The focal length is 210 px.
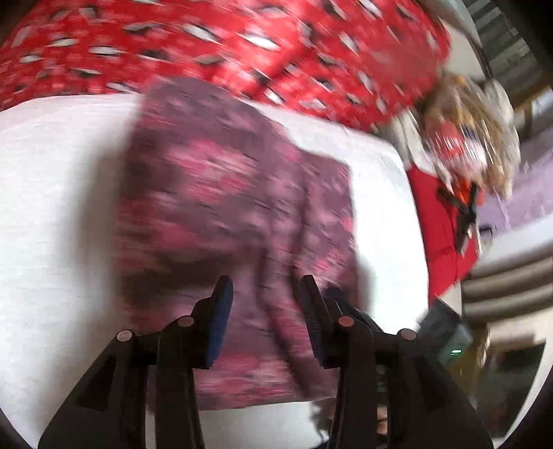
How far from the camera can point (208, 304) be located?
9.1 centimetres

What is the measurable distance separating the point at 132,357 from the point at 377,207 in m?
0.38

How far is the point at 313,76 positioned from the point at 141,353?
0.39 meters

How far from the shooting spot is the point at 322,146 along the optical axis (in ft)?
1.07

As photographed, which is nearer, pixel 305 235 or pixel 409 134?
pixel 305 235

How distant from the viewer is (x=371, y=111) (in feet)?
1.21

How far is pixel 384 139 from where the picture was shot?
0.53 meters

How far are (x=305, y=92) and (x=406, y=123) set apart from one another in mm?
459

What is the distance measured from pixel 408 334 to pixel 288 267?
15.3 cm

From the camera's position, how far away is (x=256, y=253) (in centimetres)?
20.2

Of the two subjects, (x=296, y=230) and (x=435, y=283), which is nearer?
(x=296, y=230)

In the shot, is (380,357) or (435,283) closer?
(380,357)

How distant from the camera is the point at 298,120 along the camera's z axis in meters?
0.33

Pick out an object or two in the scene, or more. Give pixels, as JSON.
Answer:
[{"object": "purple floral cloth", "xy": [235, 207]}]

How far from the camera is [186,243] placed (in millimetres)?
174

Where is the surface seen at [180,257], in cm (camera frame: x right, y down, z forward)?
(-7.4, 2.7, 16.9)

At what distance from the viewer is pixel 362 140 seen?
39.3cm

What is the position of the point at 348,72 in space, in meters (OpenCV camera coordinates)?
(0.138, -0.261, 0.274)
